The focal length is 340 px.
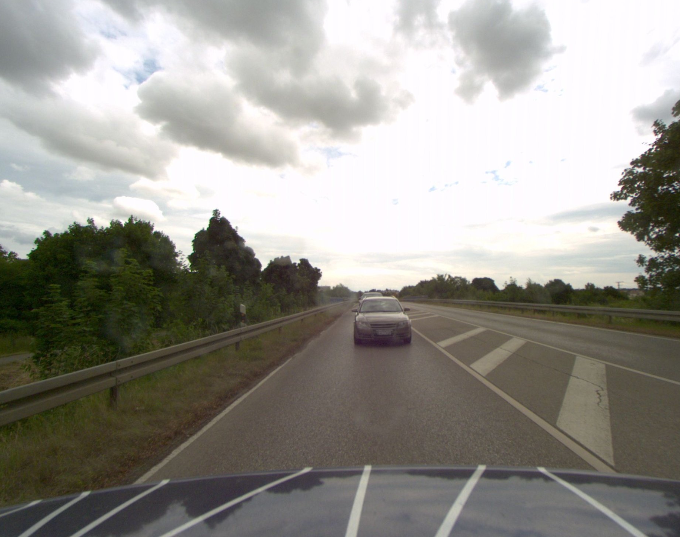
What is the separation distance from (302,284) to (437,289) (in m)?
22.4

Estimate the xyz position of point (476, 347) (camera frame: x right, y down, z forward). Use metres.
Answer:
(3.96, 2.30, 9.26)

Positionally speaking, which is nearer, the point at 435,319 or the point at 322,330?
the point at 322,330

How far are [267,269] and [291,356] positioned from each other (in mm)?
37364

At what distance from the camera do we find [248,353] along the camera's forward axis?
8552 millimetres

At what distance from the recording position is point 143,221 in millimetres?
30830

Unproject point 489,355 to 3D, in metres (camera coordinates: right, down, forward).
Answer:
(3.79, 2.21, 8.07)

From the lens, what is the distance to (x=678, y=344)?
27.5 ft

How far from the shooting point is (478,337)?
37.3ft

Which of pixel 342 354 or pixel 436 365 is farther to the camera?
pixel 342 354

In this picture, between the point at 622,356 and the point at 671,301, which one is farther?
the point at 671,301

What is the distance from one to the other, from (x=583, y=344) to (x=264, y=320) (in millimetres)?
12164

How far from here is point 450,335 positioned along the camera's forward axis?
12.1m

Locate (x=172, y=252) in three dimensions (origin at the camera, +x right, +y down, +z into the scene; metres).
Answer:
(-13.48, -1.17, 29.03)

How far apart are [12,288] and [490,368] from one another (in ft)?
138

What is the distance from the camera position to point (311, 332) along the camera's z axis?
43.5 ft

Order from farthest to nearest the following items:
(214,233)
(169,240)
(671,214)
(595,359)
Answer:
(169,240), (214,233), (671,214), (595,359)

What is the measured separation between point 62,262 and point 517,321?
29091 millimetres

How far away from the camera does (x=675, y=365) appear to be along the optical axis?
20.1ft

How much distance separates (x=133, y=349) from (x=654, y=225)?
17.0 m

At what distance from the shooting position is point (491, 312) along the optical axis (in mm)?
23009

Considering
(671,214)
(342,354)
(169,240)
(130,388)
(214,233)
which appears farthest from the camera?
(169,240)

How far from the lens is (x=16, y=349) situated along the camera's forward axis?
2327 cm
